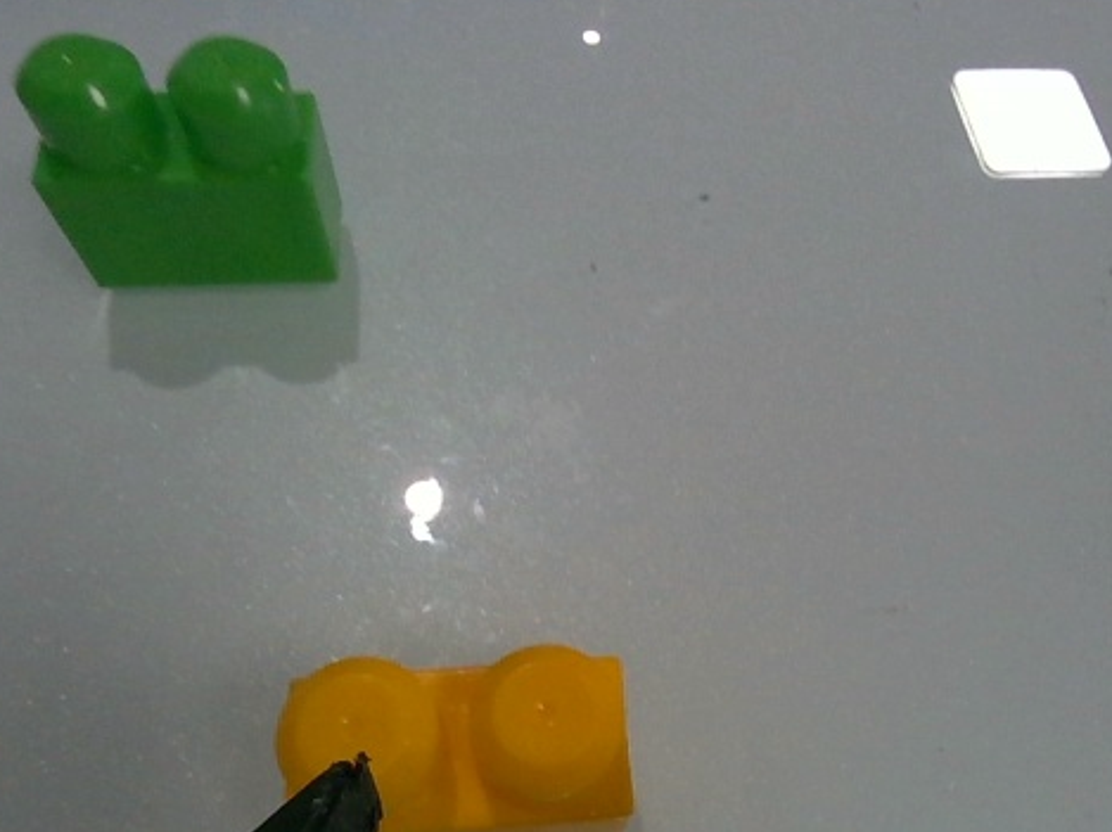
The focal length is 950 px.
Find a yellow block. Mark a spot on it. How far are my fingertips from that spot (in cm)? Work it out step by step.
Where the fingertips would meet: at (729, 746), depth ≈ 10.2 cm
Yellow block: at (458, 747), depth ≈ 16.8 cm
Forward = object depth − fingertip depth = 16.8 − 10.2 = 6.6 cm
Right of the fingertips ≈ -4.2 cm
Down from the fingertips ≈ 1.4 cm
Straight-line distance = √(forward² + right² + down²) = √(6.6² + (-4.2)² + 1.4²) = 7.9 cm
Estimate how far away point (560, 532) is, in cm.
24.1
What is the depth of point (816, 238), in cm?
29.4
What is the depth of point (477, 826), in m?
0.169
